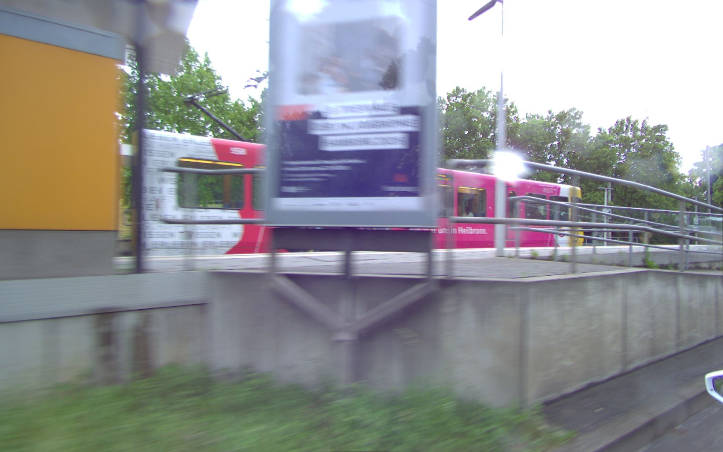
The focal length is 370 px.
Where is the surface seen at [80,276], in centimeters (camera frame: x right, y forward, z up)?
(-218, 284, -35)

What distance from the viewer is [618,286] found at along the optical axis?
3543 millimetres

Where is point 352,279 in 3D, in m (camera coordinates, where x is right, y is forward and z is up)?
(-0.10, 3.00, -0.39)

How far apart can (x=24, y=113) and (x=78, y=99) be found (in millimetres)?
354

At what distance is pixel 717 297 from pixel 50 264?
7.16 meters

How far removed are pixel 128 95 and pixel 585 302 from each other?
13.9 ft

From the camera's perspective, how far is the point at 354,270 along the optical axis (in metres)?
3.02

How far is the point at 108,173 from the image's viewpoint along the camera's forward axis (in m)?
3.00

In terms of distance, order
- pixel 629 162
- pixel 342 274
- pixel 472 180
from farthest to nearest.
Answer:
pixel 629 162, pixel 472 180, pixel 342 274

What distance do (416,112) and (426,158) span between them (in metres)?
0.33

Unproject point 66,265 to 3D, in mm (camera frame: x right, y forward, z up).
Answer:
(-2293, 2850, -270)

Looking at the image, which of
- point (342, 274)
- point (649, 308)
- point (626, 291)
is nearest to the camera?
point (342, 274)

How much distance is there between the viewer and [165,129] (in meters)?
8.39

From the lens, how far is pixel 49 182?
110 inches

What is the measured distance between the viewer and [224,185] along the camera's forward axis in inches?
449

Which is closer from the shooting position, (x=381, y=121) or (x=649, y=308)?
(x=381, y=121)

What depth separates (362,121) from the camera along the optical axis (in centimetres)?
279

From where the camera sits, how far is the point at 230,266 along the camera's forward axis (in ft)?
11.2

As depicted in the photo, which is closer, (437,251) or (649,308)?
(437,251)

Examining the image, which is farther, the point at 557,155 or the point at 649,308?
the point at 557,155

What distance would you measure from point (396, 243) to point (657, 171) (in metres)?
49.4

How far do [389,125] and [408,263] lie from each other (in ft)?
3.67

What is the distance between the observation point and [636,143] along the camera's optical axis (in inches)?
1592
